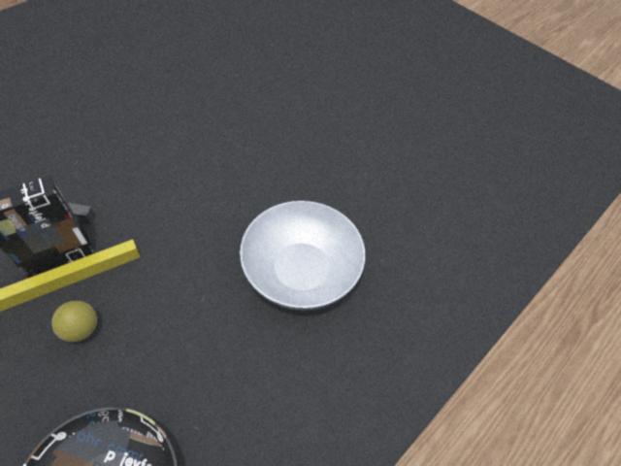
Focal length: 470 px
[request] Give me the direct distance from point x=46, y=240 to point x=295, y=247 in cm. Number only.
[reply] 26.0
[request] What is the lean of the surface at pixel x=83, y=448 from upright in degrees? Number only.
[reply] 54
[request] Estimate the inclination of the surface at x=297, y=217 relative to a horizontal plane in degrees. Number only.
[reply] 42
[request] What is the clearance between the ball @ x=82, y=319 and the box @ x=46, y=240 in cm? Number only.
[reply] 6.3
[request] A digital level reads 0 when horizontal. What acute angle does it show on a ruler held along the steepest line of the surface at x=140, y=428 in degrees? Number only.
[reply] 48
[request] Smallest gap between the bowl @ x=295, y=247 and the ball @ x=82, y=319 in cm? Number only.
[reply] 15.1
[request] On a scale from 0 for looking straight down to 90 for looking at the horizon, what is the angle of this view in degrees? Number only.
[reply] 34
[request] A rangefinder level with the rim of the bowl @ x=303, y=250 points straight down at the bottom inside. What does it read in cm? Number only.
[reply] 3.3
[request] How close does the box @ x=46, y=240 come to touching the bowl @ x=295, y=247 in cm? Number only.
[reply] 16.6
